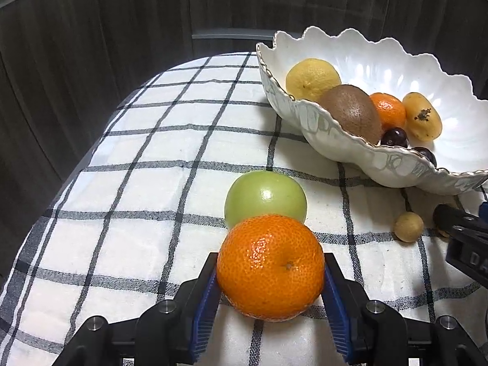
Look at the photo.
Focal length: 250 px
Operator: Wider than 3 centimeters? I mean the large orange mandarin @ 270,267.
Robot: yes
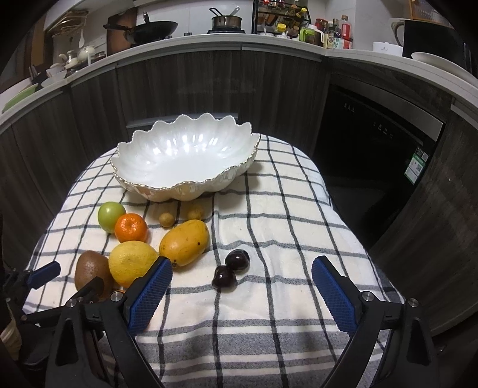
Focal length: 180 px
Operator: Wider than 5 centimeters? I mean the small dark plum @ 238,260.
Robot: no
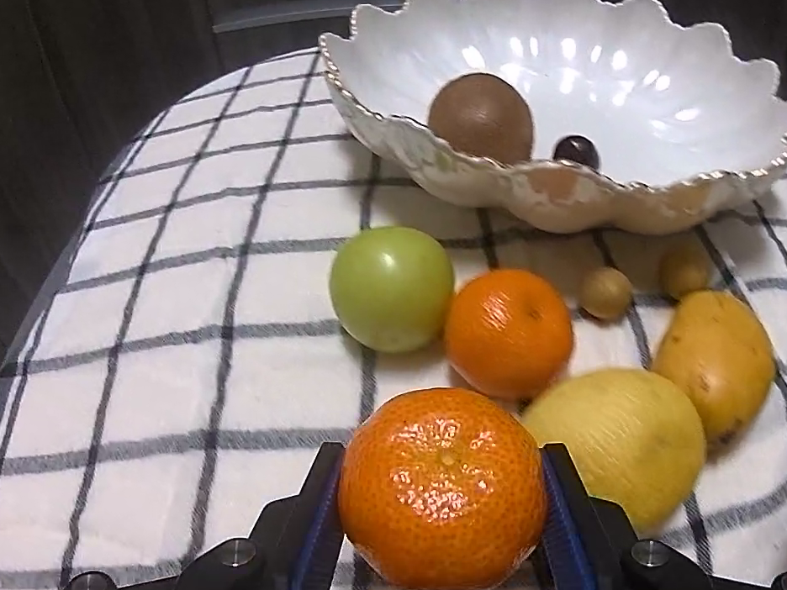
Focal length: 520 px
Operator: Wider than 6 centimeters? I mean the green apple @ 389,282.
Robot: no
